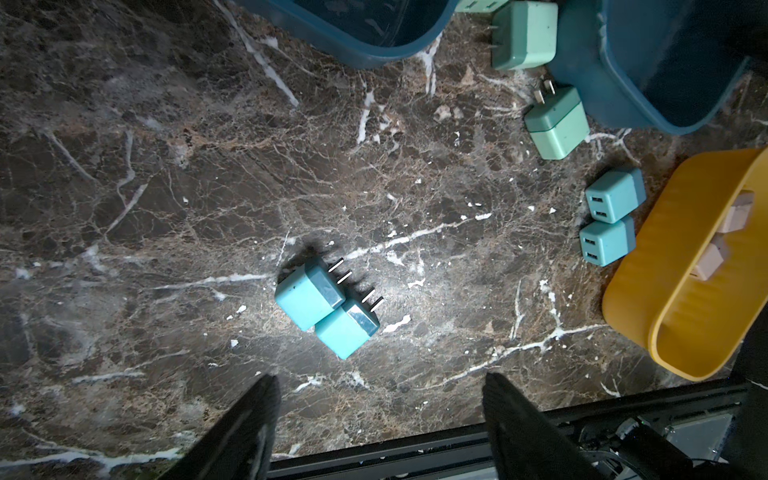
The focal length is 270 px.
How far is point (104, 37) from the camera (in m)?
0.170
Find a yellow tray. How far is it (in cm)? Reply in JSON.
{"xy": [689, 319], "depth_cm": 36.5}
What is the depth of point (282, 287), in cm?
21.6
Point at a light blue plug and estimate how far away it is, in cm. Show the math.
Pixel: (606, 239)
Opposite edges: (605, 222), (612, 262)
Size in the image = √((612 - 605)² + (262 - 222)²) = 41 px
Actual size ≈ 4.3 cm
Depth = focal length × actual size / size in the image = 270 × 4.3 / 41 = 28.3 cm
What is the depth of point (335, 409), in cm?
27.7
